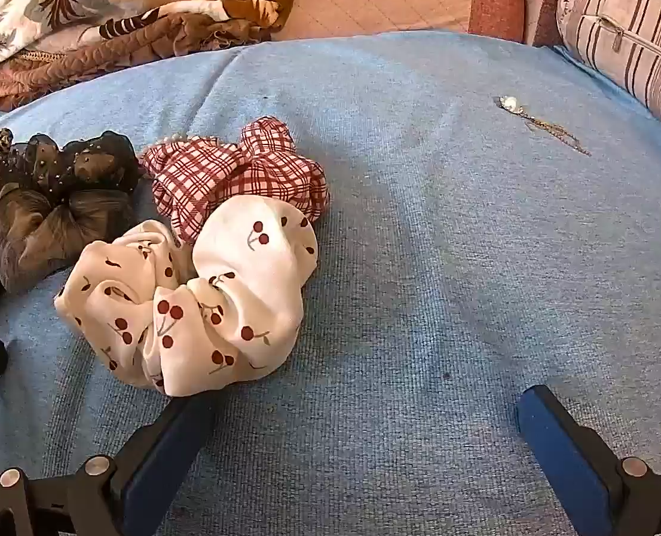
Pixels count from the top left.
How far back from the lens is the spot at (201, 33) (centimetres)? A rough figure will do. Return JSON.
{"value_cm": 37}

Please tell me the depth of the spot at (208, 237) as seen from the camera. (in centimetres) A rough figure will do. Return JSON.
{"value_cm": 11}

What's the camera's distance to the spot at (236, 169) (centimetres)? A rough figure will do. Return JSON.
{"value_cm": 12}

